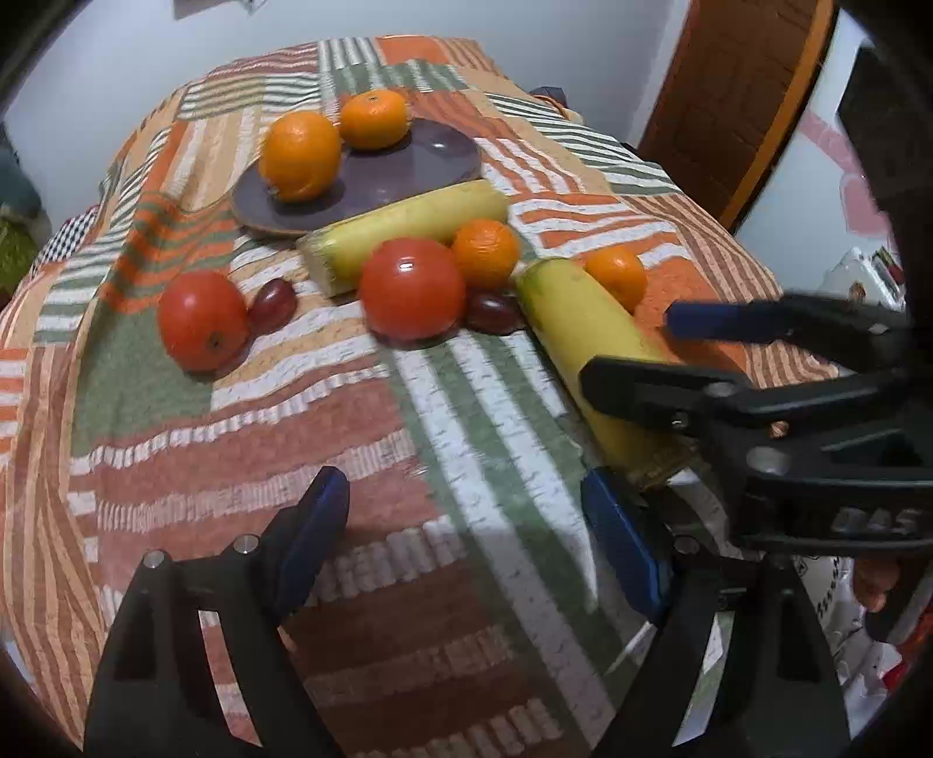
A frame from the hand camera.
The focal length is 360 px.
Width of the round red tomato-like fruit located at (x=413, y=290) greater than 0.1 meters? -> No
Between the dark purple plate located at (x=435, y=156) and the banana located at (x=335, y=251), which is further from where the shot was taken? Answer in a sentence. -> Of the banana located at (x=335, y=251) and the dark purple plate located at (x=435, y=156), the camera is farther from the dark purple plate.
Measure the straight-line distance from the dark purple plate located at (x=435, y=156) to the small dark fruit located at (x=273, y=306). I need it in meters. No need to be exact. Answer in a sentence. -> The direct distance between the dark purple plate located at (x=435, y=156) and the small dark fruit located at (x=273, y=306) works out to 0.19 meters.
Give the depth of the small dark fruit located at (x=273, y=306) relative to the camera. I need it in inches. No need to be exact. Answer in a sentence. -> Seen from the camera, the small dark fruit located at (x=273, y=306) lies at a depth of 6 inches.
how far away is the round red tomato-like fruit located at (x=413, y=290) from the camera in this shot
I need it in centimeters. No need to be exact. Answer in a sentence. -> The round red tomato-like fruit located at (x=413, y=290) has a depth from the camera of 14 centimeters.
